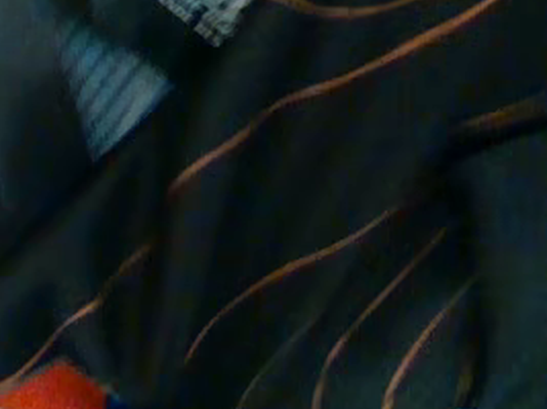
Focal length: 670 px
From where this photo was taken, how far away is pixel (x=408, y=252)?
A) 0.040 metres
B) 0.072 metres
C) 0.128 metres
-> C
How far is pixel (x=97, y=183) from where the picture was taken?
A) 0.069 metres
B) 0.105 metres
-> B
Could you work out the distance between pixel (x=97, y=183) and pixel (x=115, y=174)?
-> 0.003 metres
How far is pixel (x=115, y=174) from where the picture was taken?
A) 0.459 metres
B) 0.106 metres
C) 0.220 metres
D) 0.956 metres
-> B
Estimate how far from the lens pixel (x=488, y=166) is.
A) 0.129 metres
B) 0.812 metres
C) 0.238 metres
D) 0.440 metres
-> A
From this vantage point, how far off is pixel (x=64, y=287)?
A) 0.104 metres
B) 0.196 metres
-> A
Depth of pixel (x=402, y=277) from the viewer?
A) 0.129 metres
B) 0.352 metres
C) 0.582 metres
D) 0.213 metres
-> A
